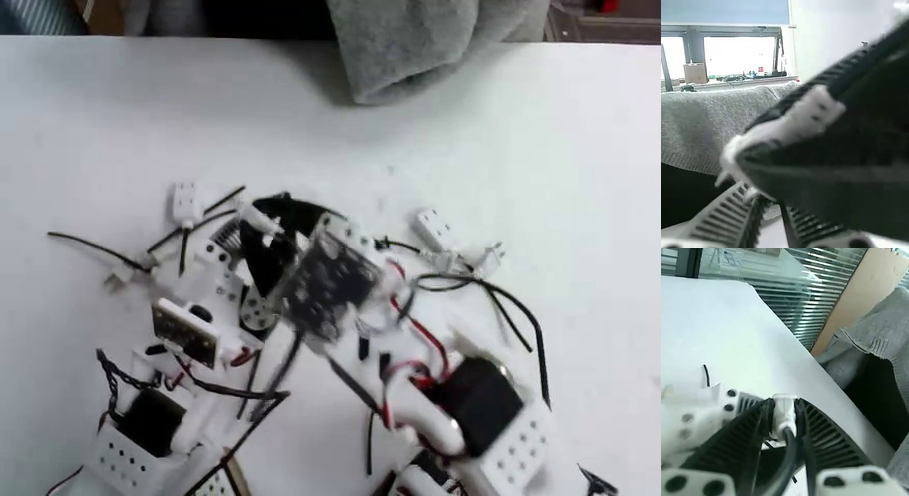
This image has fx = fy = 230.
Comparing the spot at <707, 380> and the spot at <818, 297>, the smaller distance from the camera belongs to the spot at <707, 380>.
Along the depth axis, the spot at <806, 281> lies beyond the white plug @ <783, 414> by 0.92 m.
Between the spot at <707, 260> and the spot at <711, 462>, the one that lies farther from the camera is the spot at <707, 260>.
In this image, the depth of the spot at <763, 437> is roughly 0.11 m.
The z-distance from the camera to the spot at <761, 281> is 0.91 m.
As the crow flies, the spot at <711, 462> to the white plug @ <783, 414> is 0.05 m.
